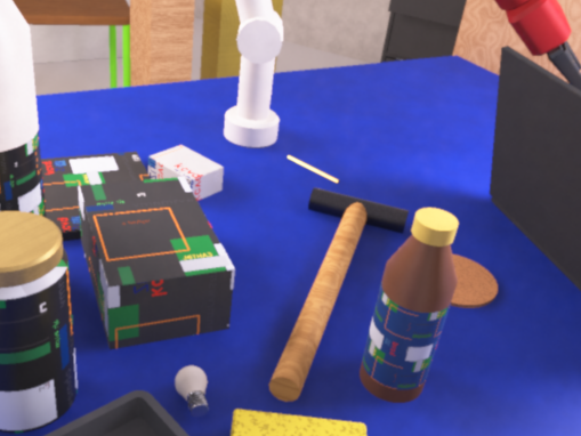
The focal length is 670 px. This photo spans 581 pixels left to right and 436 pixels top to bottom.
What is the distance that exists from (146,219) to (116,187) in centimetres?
6.3

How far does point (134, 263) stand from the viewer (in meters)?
0.535

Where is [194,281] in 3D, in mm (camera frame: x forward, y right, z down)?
(536, -77, 51)

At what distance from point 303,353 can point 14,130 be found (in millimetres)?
277

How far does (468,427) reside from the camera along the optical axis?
20.44 inches

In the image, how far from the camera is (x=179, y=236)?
575mm

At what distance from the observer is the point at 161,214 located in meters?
0.602

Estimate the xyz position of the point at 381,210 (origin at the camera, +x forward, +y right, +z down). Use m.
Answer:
(0.742, 0.101, -0.008)

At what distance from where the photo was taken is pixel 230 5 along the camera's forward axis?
2073 millimetres

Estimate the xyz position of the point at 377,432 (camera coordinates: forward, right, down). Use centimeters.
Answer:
(50.3, 6.6, 16.2)

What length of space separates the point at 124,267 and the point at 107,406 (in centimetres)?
11.5

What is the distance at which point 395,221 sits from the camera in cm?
73.8

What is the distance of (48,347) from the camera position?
0.430 m

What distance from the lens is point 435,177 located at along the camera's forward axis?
883 millimetres

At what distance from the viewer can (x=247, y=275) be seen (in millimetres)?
650
